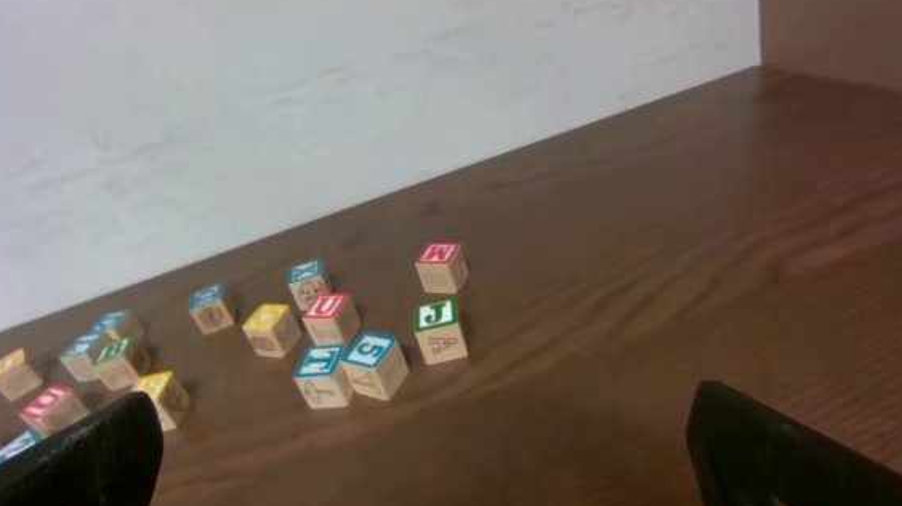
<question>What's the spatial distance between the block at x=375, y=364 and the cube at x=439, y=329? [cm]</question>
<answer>4.8</answer>
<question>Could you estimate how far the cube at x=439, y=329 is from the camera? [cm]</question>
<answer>34.3</answer>
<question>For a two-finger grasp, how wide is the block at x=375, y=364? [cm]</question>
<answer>4.1</answer>
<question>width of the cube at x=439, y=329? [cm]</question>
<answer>3.0</answer>
